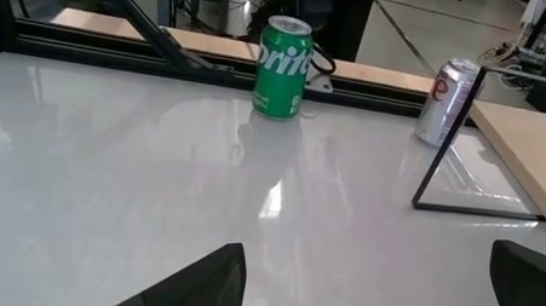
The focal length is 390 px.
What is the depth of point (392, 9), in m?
4.619
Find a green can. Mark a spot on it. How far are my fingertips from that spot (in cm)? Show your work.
Where the fingertips would meet: at (371, 266), depth ≈ 10.9 cm
Green can: at (287, 38), depth ≈ 47.2 cm
Ahead = object depth - fingertip depth = 47.2 - 10.9 = 36.3 cm
Right of the fingertips ≈ -6.6 cm
Down from the fingertips ≈ -21.3 cm
Distance = √(ahead² + right² + down²) = √(36.3² + (-6.6)² + (-21.3)²) = 42.6 cm
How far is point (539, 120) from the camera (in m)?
0.390
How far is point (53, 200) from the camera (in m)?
0.351
